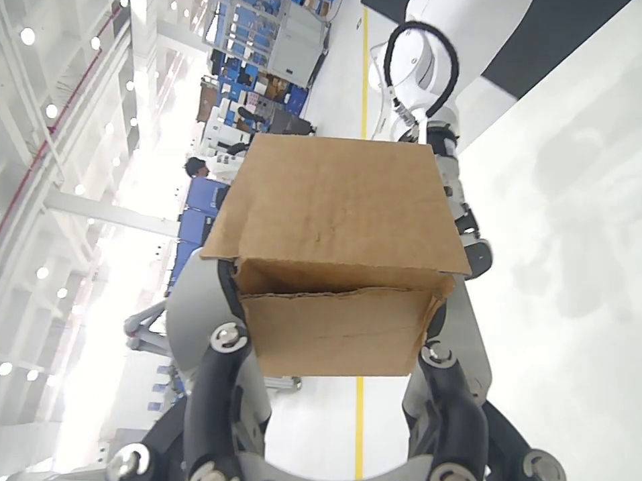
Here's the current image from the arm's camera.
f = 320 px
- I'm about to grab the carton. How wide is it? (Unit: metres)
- approximately 0.083 metres
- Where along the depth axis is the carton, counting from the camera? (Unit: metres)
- approximately 0.110 metres
